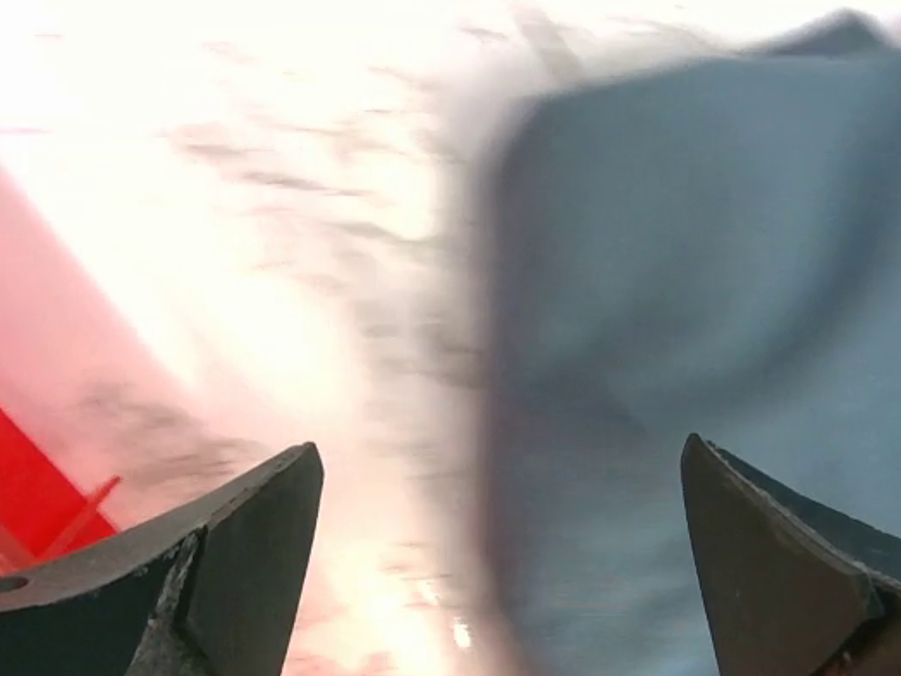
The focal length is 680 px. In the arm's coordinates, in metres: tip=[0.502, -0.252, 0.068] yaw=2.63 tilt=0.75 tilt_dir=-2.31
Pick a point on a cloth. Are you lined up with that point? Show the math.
Cloth: at (776, 255)
Spot straight below the gripper: (462, 410)
Offset right in the picture ≈ 0.102 m
Offset up in the picture ≈ 0.046 m
Picture right, in the arm's axes = (cos(yaw), sin(yaw)) = (cos(2.63), sin(2.63)) = (-0.872, 0.490)
Picture up, in the arm's axes = (-sin(yaw), cos(yaw)) = (-0.490, -0.872)
Move = offset right * picture right + offset up * picture up = 0.102 * (-0.872, 0.490) + 0.046 * (-0.490, -0.872) = (-0.111, 0.010) m
Goal = tip + move = (0.502, -0.252) + (-0.111, 0.010) = (0.391, -0.242) m
Length of the move = sqrt((-0.111)^2 + 0.010^2) = 0.111 m
Lined up (within 0.02 m)? 0.111 >= 0.02, so no
